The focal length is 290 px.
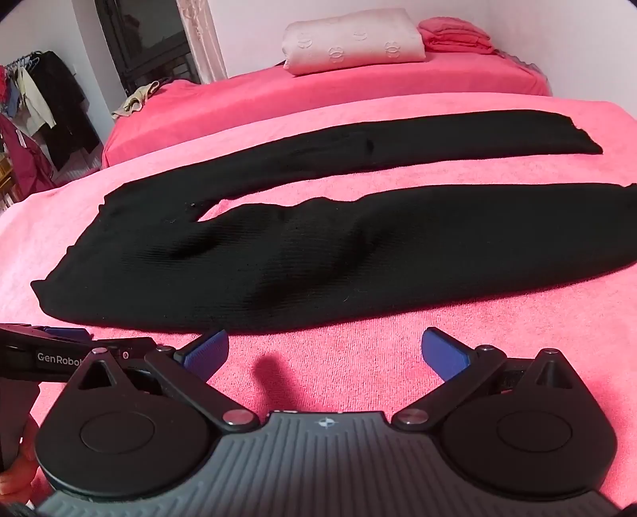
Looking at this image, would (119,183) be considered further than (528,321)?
Yes

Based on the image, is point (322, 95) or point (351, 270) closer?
point (351, 270)

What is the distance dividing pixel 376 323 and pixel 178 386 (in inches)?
4.72

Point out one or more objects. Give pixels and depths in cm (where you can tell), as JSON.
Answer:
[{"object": "rack", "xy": [24, 59]}, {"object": "deeper pink sheet", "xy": [278, 95], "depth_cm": 82.6}, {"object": "pale pink pillow", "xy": [354, 42], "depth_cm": 76.5}]

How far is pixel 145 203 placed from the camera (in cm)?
36.8

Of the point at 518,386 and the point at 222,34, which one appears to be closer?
the point at 518,386

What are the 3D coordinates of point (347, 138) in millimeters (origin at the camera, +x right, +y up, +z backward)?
(26, 144, -330)

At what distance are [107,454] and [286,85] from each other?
1001mm

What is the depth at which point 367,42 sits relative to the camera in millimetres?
758

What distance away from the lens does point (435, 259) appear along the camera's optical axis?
173 millimetres

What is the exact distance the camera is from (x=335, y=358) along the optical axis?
15.6cm

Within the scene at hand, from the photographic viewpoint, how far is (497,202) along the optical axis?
19.2cm

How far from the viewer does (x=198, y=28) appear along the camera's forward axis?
3.679 ft

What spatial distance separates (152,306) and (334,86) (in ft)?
2.722

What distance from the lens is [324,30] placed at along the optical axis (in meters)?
0.773

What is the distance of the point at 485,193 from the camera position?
197 millimetres

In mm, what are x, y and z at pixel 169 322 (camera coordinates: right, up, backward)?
(-112, -45, -192)

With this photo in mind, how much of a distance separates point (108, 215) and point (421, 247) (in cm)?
47.0
